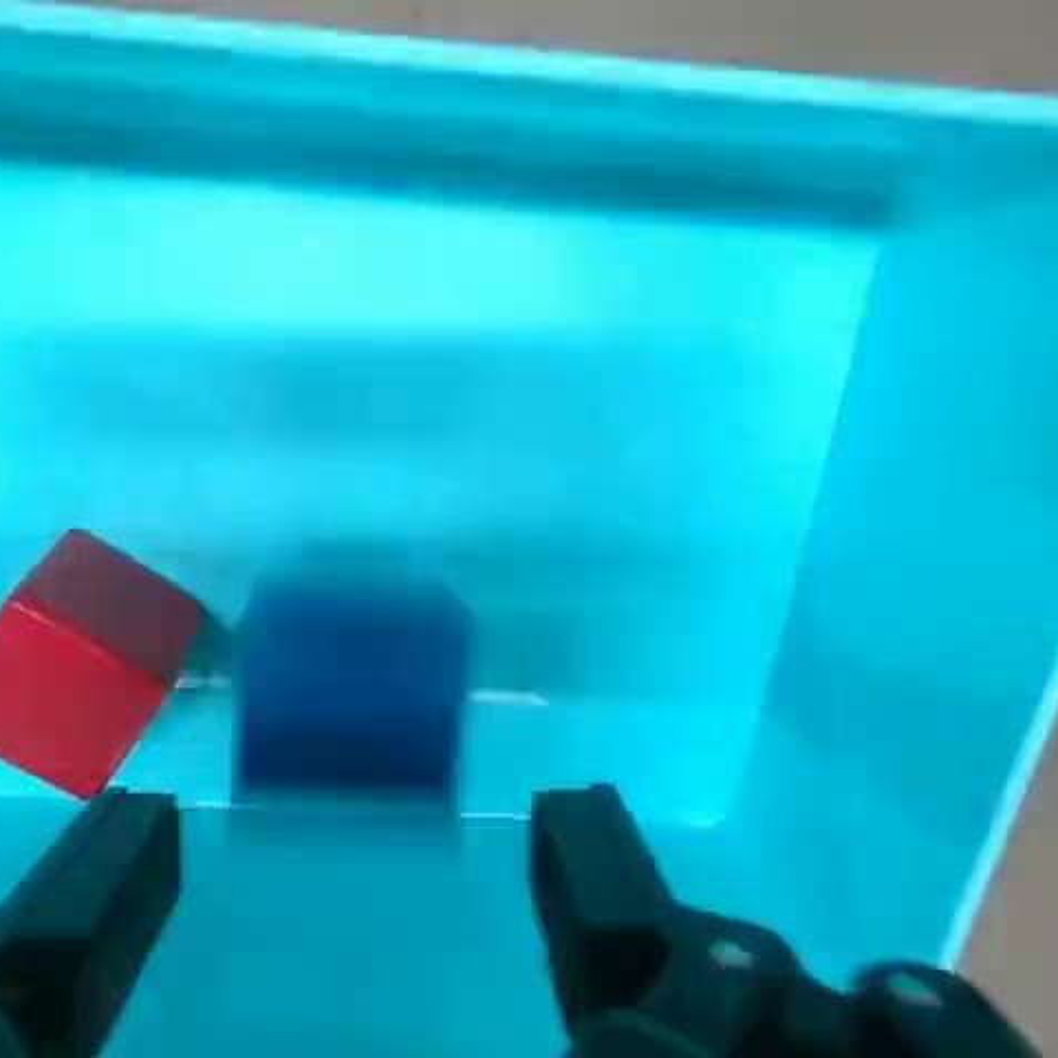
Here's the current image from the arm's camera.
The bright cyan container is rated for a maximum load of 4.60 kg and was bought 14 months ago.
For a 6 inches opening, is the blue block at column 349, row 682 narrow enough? Yes
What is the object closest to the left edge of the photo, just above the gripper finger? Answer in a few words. A red block
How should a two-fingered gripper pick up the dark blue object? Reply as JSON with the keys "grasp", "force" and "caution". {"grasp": "close the fingers on two opposite sides", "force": "gentle but firm", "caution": "avoid bumping the container walls or the neighbouring object"}
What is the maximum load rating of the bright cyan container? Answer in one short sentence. The container's maximum load rating is 4.60 kg.
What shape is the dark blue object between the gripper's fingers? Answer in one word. Cube
